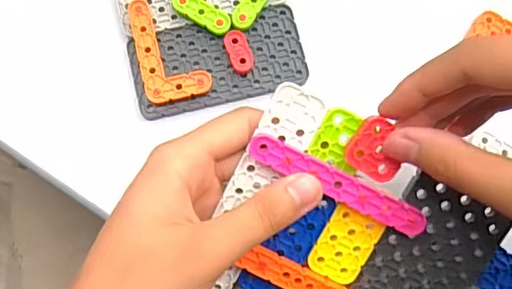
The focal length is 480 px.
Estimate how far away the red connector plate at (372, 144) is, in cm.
21.6
